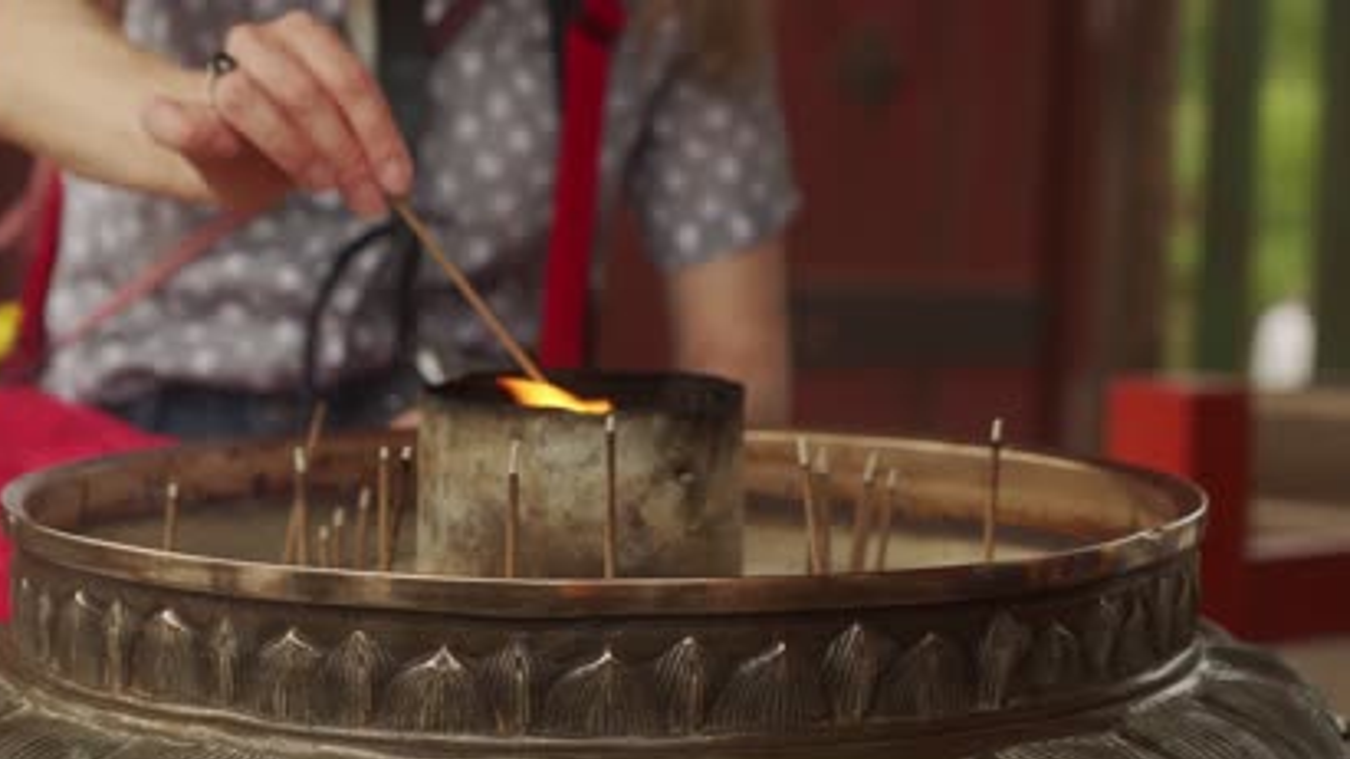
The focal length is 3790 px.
Compute the depth of the spot at pixel column 891, row 487 in camera coordinates. (in m) No need to be exact. Just the number.
1.8
From the camera, how far is the incense stick at column 468, row 290 in m? No need to be exact. Just the number.
1.6
Report the point-to-point distance between the incense stick at column 468, row 290 and the spot at pixel column 891, row 487. (in m) No need to be exact. Just the number.
0.3
how far away is the spot at pixel column 87, row 487 from the camera in this shot
(in m) No need to be exact. Just the number.
1.7
Work out whether the spot at pixel column 47, row 87 or the spot at pixel column 556, row 70 is the more distant one.
spot at pixel column 556, row 70
So how far is the spot at pixel column 47, row 87 from the spot at pixel column 87, row 487 in m? No need to be exact. Just the number.
0.4
